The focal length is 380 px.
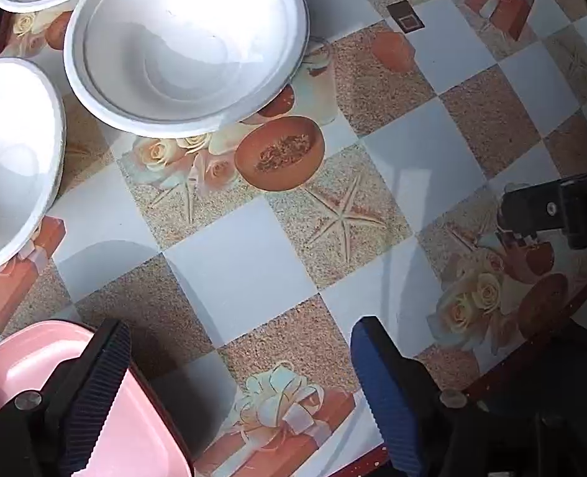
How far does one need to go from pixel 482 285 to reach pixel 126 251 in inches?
8.30

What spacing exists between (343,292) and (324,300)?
11 mm

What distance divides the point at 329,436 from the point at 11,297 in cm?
21.3

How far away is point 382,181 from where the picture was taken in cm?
21.2

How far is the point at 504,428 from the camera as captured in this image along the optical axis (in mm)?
70

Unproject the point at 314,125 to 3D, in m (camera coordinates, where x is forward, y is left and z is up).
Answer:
(0.210, -0.013, 0.064)

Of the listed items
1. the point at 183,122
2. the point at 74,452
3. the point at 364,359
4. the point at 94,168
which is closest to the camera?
the point at 74,452

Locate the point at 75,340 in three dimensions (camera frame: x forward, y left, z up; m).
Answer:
(0.182, 0.119, -0.059)

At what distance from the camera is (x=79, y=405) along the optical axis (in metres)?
0.072

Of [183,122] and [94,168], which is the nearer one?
[183,122]

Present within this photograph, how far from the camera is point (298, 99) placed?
0.209 m

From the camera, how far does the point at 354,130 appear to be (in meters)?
0.212

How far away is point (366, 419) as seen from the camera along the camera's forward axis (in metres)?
0.203

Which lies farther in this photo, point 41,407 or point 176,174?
point 176,174

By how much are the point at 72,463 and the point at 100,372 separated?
27 millimetres

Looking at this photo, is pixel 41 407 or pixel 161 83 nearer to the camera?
pixel 41 407

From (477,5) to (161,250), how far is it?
0.281 metres

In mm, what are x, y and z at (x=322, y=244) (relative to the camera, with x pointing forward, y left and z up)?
(207, -16, -3)

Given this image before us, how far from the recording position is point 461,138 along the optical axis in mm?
217

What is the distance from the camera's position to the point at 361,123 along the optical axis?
0.212m

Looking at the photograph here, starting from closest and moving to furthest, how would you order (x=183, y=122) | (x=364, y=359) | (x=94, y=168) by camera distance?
(x=364, y=359) < (x=183, y=122) < (x=94, y=168)

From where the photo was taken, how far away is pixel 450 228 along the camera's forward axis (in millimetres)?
213
